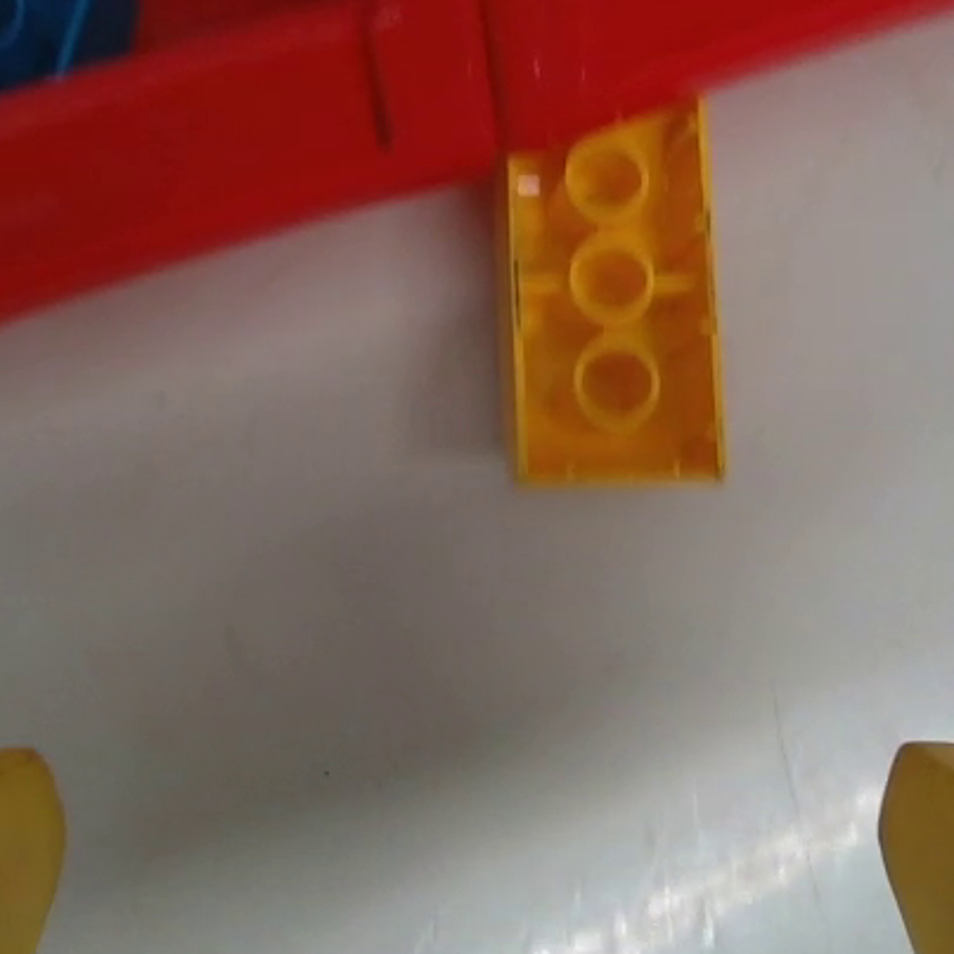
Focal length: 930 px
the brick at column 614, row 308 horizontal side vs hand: right
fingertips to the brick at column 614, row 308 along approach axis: 70 mm
